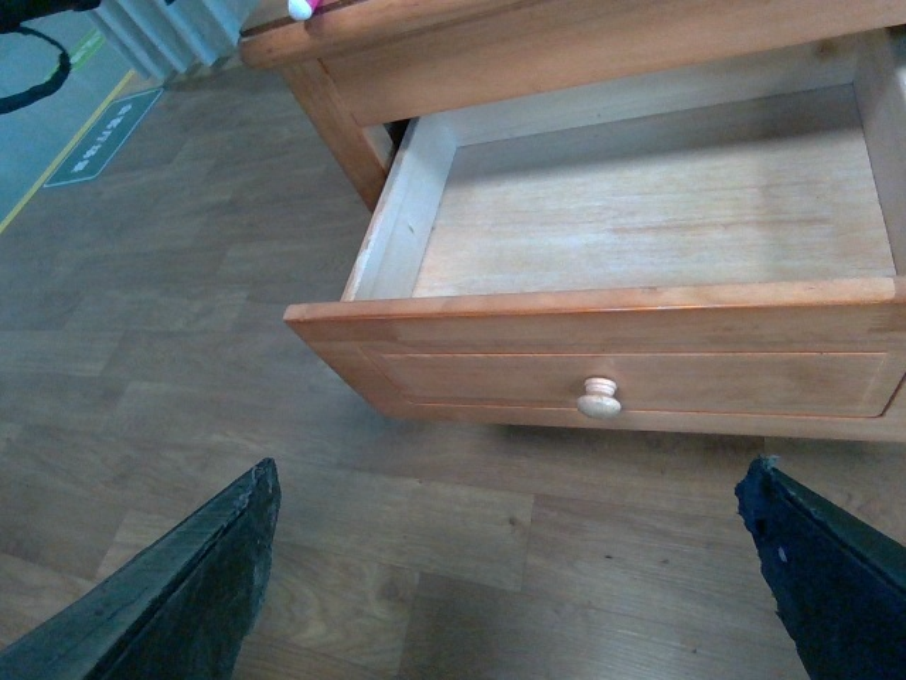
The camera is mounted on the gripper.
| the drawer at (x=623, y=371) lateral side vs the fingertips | right |
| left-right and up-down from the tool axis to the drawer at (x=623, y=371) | right by 8.6 cm, then down by 10.0 cm |
